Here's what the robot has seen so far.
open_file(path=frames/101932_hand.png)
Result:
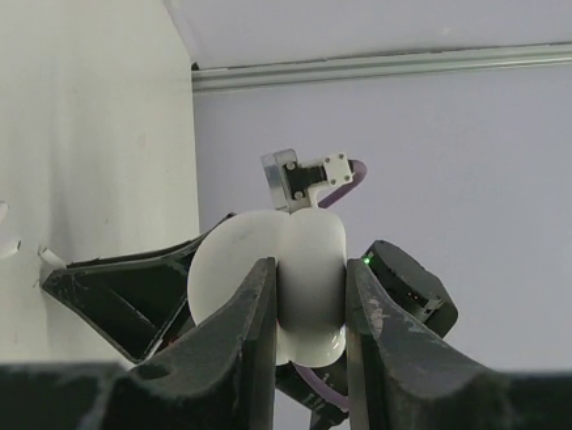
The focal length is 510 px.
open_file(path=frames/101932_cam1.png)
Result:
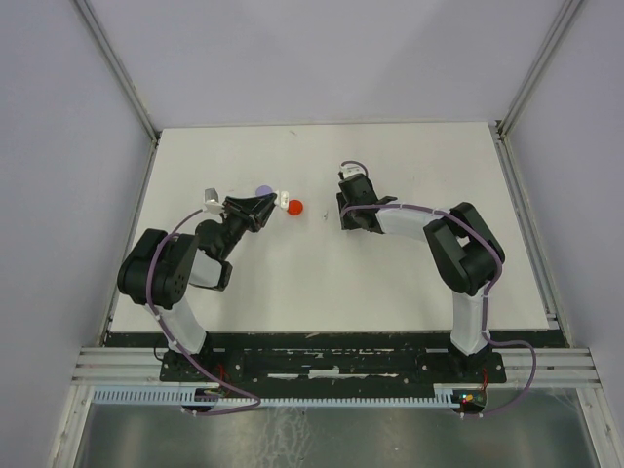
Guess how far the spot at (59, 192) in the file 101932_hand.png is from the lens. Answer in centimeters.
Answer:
35.9
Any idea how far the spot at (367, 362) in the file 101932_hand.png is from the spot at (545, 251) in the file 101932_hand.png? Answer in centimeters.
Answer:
88.6
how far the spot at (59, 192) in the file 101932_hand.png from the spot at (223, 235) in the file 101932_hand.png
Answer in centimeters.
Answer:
24.0
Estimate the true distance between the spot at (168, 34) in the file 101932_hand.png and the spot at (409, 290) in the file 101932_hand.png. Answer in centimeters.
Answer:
57.5
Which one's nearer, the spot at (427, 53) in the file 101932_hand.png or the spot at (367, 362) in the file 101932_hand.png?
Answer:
spot at (367, 362) in the file 101932_hand.png
